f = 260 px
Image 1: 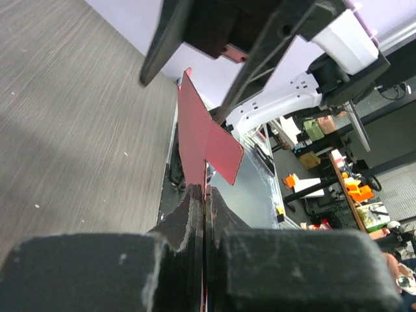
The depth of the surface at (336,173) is 305.5 cm.
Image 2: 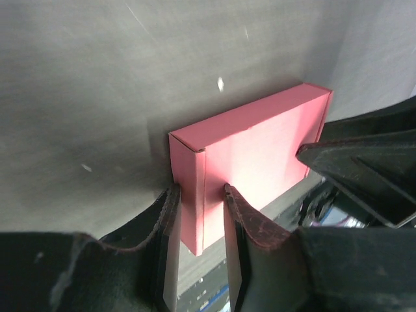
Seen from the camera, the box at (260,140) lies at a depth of 15.1 cm.
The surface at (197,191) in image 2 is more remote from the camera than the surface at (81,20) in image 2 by 4.8 cm.
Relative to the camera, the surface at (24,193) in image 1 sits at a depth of 31.8 cm.
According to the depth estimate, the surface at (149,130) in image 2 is 12.4 cm from the camera.
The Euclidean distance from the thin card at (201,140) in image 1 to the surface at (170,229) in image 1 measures 7.9 cm.
